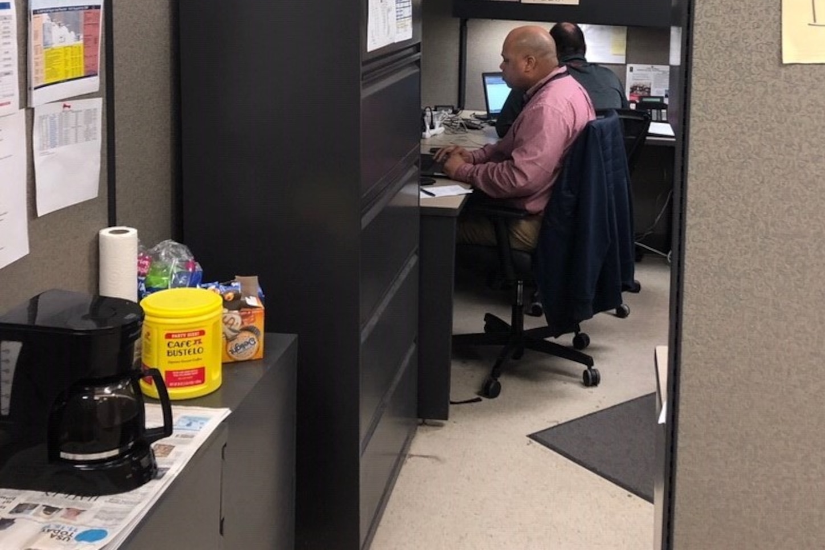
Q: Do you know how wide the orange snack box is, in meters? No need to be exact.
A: About 0.1m
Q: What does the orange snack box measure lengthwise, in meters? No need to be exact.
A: About 0.2m
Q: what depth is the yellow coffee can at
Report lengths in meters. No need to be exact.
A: About 3.3m
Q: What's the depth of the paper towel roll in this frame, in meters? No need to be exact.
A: About 3.5m
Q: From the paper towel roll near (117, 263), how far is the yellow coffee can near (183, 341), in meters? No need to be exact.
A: About 0.3m
